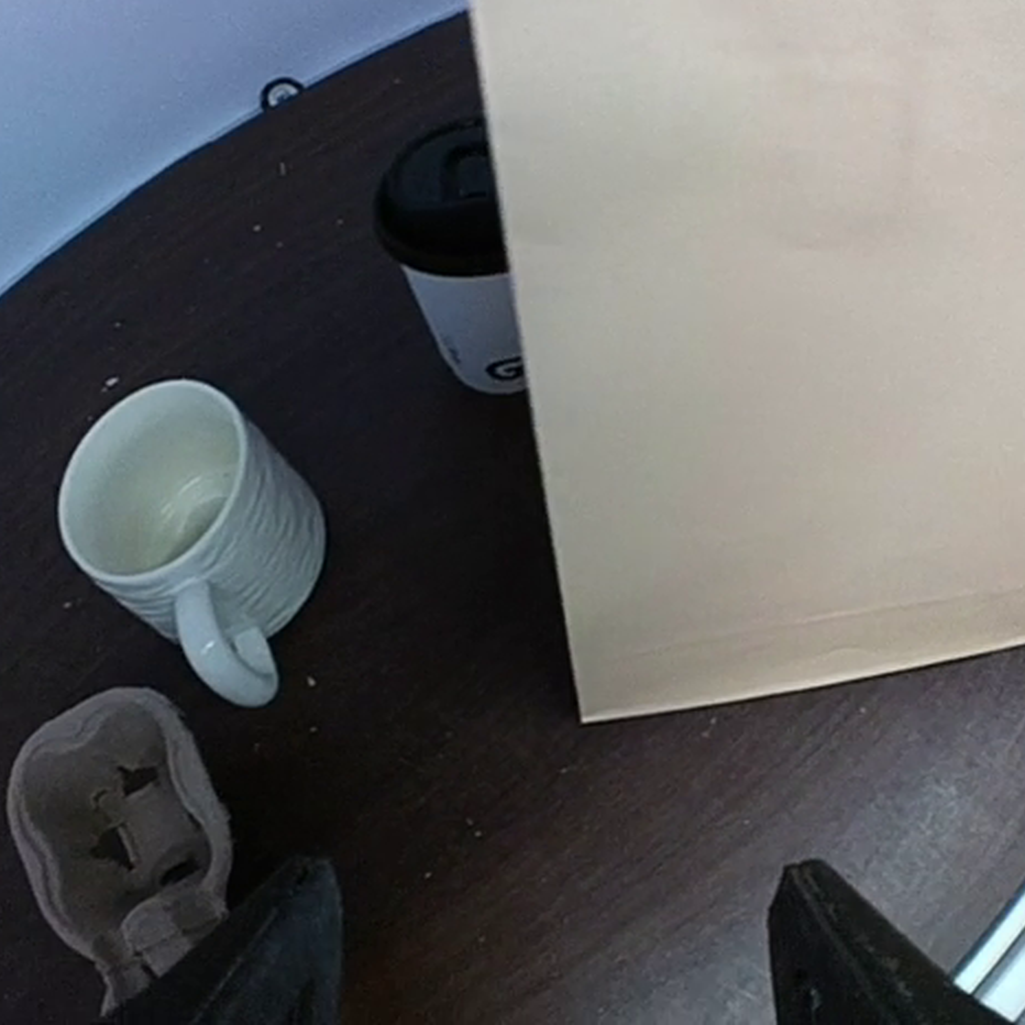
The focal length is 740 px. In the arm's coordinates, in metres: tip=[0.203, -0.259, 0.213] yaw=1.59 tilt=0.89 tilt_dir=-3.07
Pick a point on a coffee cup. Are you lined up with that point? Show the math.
Coffee cup: at (454, 258)
Spot straight below the gripper: (584, 876)
Offset right in the picture: about -0.045 m
Offset up in the picture: about 0.213 m
Picture right, in the arm's axes = (cos(yaw), sin(yaw)) = (cos(1.59), sin(1.59)) = (-0.019, 1.000)
Picture up, in the arm's axes = (-sin(yaw), cos(yaw)) = (-1.000, -0.019)
Move = offset right * picture right + offset up * picture up = -0.045 * (-0.019, 1.000) + 0.213 * (-1.000, -0.019) = (-0.212, -0.049) m
Target = tip + move = (0.203, -0.259) + (-0.212, -0.049) = (-0.009, -0.308) m
Length of the move = sqrt((-0.212)^2 + (-0.049)^2) = 0.218 m
Lined up (within 0.02 m)? 0.218 >= 0.02, so no
